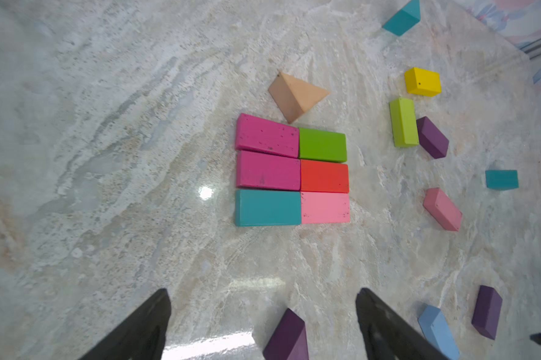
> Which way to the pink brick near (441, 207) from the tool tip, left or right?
My answer: right.
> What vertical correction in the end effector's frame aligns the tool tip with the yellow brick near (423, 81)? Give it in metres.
Move the gripper 0.073 m up.
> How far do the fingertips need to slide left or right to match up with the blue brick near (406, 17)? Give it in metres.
Just about 0.198 m right.
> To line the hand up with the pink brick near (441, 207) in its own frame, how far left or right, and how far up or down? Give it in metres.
Move 0.241 m right and 0.070 m down.
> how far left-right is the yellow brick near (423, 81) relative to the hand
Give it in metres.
0.231 m right, more or less.
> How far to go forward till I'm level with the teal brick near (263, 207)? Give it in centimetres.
The teal brick near (263, 207) is 8.8 cm ahead.
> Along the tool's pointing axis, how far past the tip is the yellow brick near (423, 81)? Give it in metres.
I'd say 0.265 m.
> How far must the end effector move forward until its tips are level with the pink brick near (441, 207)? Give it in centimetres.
17.1 cm in the pointing direction.
